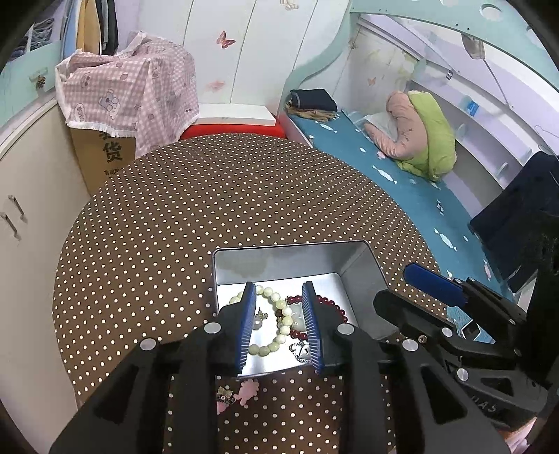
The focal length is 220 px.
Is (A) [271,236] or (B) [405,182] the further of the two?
(B) [405,182]

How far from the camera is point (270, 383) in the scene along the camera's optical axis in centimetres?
16.1

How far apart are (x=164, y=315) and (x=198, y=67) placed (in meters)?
1.569

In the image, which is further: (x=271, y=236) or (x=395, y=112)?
(x=395, y=112)

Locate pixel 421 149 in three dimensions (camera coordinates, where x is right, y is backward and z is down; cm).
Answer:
(93.3, -112.5, -55.8)

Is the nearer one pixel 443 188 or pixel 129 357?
pixel 129 357

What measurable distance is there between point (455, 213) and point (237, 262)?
1.571 meters

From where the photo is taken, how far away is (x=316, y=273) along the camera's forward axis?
0.781ft

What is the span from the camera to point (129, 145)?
0.715m

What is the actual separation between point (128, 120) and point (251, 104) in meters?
1.076

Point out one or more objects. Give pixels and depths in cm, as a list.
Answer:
- bench (209, 196): 28.5 cm
- open metal tin (289, 261): 19.8 cm
- checked pink cloth (132, 87): 50.2 cm

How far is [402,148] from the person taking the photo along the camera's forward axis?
118.9cm

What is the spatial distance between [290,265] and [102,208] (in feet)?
0.880

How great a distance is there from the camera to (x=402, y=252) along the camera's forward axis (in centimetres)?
30.7

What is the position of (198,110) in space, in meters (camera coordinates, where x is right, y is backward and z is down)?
(-0.518, -1.140, -0.788)

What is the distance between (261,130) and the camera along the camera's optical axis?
1.277m

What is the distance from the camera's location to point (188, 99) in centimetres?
102.2

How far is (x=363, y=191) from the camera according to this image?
0.386 m
